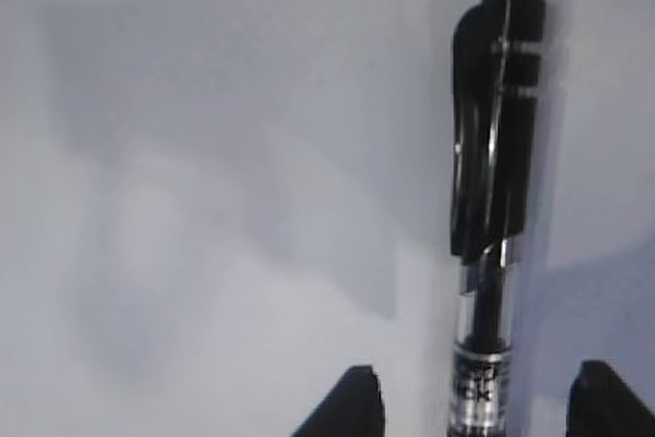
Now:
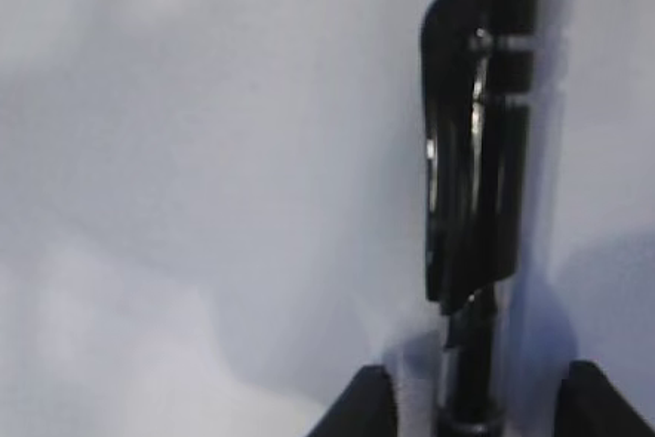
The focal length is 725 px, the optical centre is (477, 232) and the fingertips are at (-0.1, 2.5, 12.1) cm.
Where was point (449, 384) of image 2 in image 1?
[466, 323]
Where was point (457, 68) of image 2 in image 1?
[480, 66]
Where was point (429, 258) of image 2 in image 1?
[453, 221]
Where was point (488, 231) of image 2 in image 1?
[501, 199]
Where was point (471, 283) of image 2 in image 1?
[487, 240]
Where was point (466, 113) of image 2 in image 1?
[487, 101]
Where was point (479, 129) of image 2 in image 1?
[496, 115]
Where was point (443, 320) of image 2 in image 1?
[463, 270]
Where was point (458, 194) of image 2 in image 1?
[479, 168]
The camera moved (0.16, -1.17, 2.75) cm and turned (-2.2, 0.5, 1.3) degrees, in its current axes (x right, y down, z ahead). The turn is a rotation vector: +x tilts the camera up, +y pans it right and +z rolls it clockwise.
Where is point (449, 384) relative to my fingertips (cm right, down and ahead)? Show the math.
Same point in image 1: (466, 323)
Lens distortion: small
With the camera's turn undone = (466, 323) rotated by (2.2, -0.5, -1.3) degrees = (461, 295)
Parallax in y = 295 − 384 = -89 px
Pixels from centre = 295 − 232 = 63 px
Depth = (focal length × move down − pixels from centre × move ahead) / parallax = (725 × (-1.17) − 63 × 2.75) / (-89) = (-848.25 − 173.25) / (-89) = -1021.5 / (-89) = 11.5 cm
Right of the camera = (x − centre x) × depth / focal length = (449 − 477) × 11.5 / 725 = -0.4 cm
Down from the camera = (y − centre y) × depth / focal length = (384 − 232) × 11.5 / 725 = 2.4 cm
Offset = (right, down, depth) − fingertips = (-0.4, 2.4, 11.5) − (-0.1, 2.5, 12.1) = (-0.3, -0.1, -0.6) cm
Is that point where the fingertips would close? yes
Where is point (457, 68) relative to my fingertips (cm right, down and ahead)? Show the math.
Same point in image 1: (480, 66)
Lens distortion: small
With the camera's turn undone = (480, 66) rotated by (2.2, -0.5, -1.3) degrees = (470, 36)
Parallax in y = 36 − 68 = -32 px
Pixels from centre = 36 − 232 = -196 px
Depth = (focal length × move down − pixels from centre × move ahead) / parallax = (725 × (-1.17) − (-196) × 2.75) / (-32) = (-848.25 − (-539)) / (-32) = -309.25 / (-32) = 9.7 cm
Right of the camera = (x − centre x) × depth / focal length = (457 − 477) × 9.7 / 725 = -0.3 cm
Down from the camera = (y − centre y) × depth / focal length = (68 − 232) × 9.7 / 725 = -2.2 cm
Offset = (right, down, depth) − fingertips = (-0.3, -2.2, 9.7) − (-0.1, 2.5, 12.1) = (-0.2, -4.7, -2.4) cm
Is that point where the fingertips would close? no
